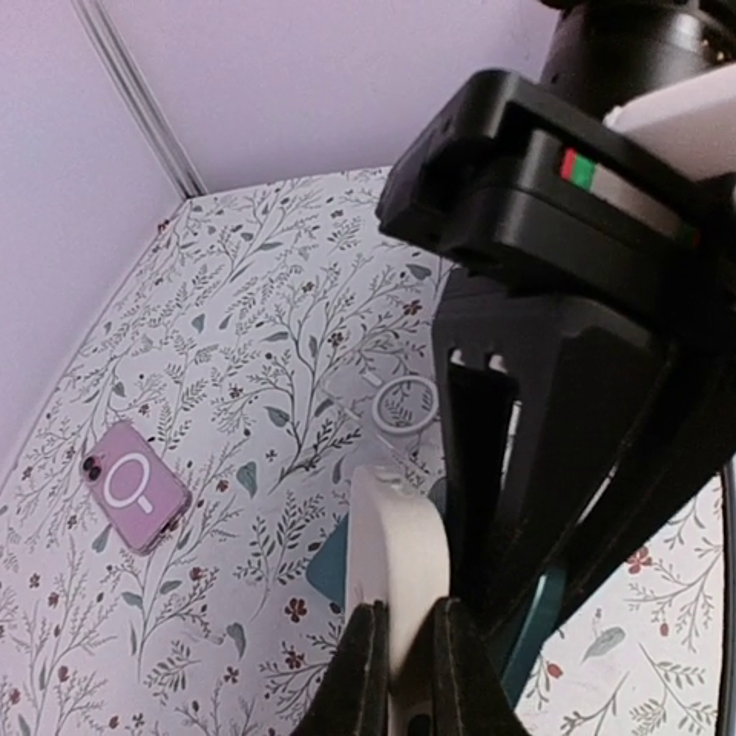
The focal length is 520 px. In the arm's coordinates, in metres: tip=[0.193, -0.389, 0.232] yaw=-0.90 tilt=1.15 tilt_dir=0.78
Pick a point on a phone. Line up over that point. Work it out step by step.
Phone: at (141, 497)
Going straight down, the gripper lands at: (409, 625)
Gap right in the picture ≈ -0.293 m
Gap up in the picture ≈ 0.148 m
Picture right, in the arm's axes = (cos(yaw), sin(yaw)) = (cos(-0.90), sin(-0.90)) = (0.622, -0.783)
Picture up, in the arm's axes = (-sin(yaw), cos(yaw)) = (0.783, 0.622)
Move = gap right × picture right + gap up × picture up = -0.293 × (0.622, -0.783) + 0.148 × (0.783, 0.622) = (-0.066, 0.321) m
New position = tip + move = (0.193, -0.389) + (-0.066, 0.321) = (0.127, -0.068) m
Distance to move = √((-0.066)² + 0.321²) = 0.328 m
Lined up before moving (within 0.02 m)? 0.328 ≥ 0.02, so no
